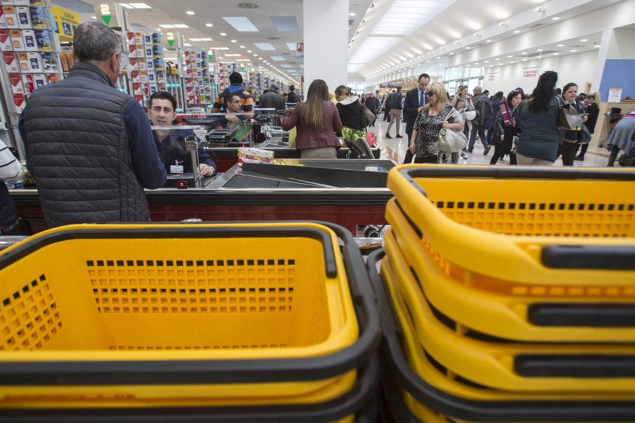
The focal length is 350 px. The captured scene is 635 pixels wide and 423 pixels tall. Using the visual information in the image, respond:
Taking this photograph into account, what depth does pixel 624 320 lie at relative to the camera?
51cm

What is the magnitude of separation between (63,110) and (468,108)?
6.61 m

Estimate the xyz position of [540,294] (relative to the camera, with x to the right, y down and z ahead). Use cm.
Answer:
(34, 13, 54)

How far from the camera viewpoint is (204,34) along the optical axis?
17.2m

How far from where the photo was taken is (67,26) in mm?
5654

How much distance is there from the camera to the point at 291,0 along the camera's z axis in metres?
9.47

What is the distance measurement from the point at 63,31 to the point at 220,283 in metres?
6.64

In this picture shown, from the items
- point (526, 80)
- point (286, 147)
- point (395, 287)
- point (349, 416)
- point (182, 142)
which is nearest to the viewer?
point (349, 416)

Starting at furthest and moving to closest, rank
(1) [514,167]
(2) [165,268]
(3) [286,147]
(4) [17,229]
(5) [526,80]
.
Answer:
1. (5) [526,80]
2. (3) [286,147]
3. (4) [17,229]
4. (1) [514,167]
5. (2) [165,268]

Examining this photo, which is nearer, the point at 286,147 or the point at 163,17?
the point at 286,147

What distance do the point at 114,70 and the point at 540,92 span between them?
4.75 meters

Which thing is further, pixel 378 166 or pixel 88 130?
pixel 378 166

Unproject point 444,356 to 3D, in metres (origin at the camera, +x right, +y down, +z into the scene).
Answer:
(0.20, 0.23, 0.56)

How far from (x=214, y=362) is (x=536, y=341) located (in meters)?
0.47

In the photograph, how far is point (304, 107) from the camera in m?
4.04

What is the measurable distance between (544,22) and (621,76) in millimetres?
3999

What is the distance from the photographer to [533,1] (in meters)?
13.5

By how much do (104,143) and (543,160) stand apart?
16.8ft

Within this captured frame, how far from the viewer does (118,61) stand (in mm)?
2137

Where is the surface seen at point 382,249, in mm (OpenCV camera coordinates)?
(208, 123, 1136)

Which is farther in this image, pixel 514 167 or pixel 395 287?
pixel 514 167

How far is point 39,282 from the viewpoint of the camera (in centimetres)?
92

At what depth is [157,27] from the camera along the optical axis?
60.8ft
